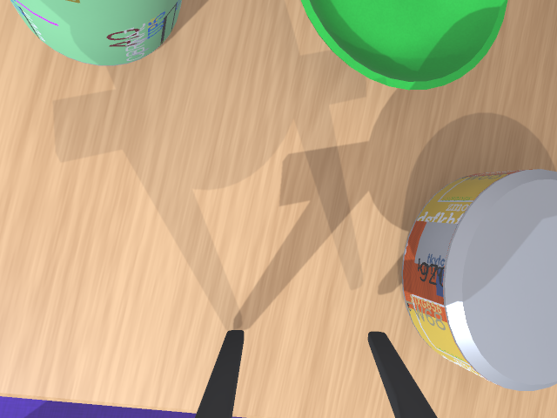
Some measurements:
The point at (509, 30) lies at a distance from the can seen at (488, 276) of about 11.9 cm.
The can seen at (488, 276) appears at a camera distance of 15.7 cm.
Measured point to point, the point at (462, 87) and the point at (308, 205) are 8.9 cm apart.
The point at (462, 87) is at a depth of 19.4 cm.
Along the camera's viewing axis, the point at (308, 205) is 17.4 cm out.
